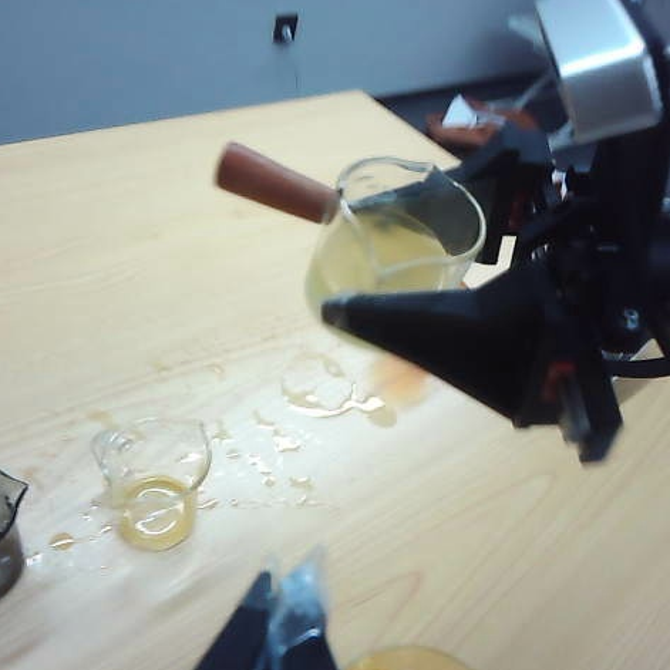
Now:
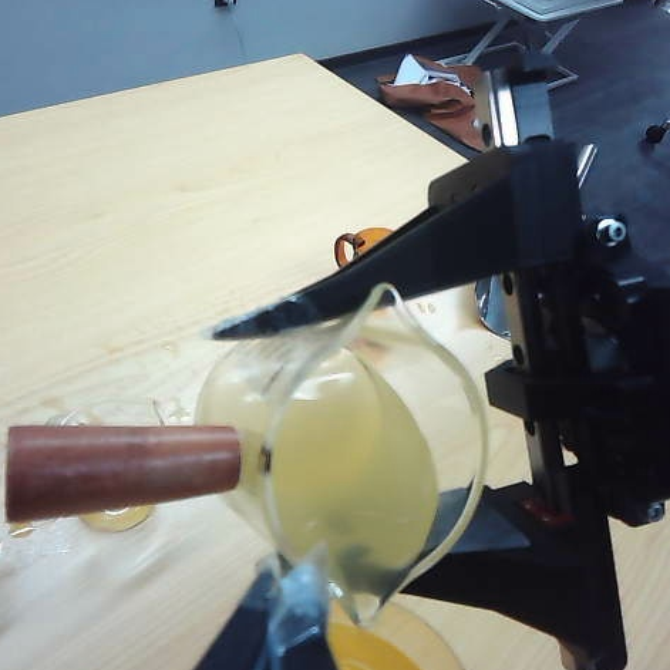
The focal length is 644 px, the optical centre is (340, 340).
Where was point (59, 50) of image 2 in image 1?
[121, 75]
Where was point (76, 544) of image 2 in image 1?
[113, 561]
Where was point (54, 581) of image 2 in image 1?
[90, 596]
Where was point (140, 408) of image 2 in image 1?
[185, 429]
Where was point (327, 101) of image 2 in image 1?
[382, 138]
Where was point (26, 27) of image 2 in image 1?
[91, 52]
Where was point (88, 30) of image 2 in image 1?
[150, 58]
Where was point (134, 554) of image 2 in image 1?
[169, 575]
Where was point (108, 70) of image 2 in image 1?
[166, 96]
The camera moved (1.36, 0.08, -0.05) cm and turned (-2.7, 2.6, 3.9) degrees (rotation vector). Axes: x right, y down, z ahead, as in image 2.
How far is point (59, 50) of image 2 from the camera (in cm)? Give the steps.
Match in image 1: (121, 75)
Lens distortion: small
Corrected for the turn = (121, 75) rotated by (2.7, -2.6, -3.9) degrees = (64, 51)
Parallax in x = 64 − 59 = 5 px, too small to triangulate
Depth ≈ 187.3 cm
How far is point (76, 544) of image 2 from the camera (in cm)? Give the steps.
Match in image 1: (113, 561)
Lens distortion: small
Corrected for the turn = (113, 561) rotated by (2.7, -2.6, -3.9) degrees = (98, 547)
Parallax in x = 98 − 76 = 22 px
Pixels from centre = 98 − 340 = -242 px
Depth = (focal length × move right − pixels from centre × move ahead) ÷ parallax = (644 × 1.36 − (-242) × (-0.05)) ÷ 22 = (875.84 − 12.1) ÷ 22 = 863.74 ÷ 22 = 39.3 cm
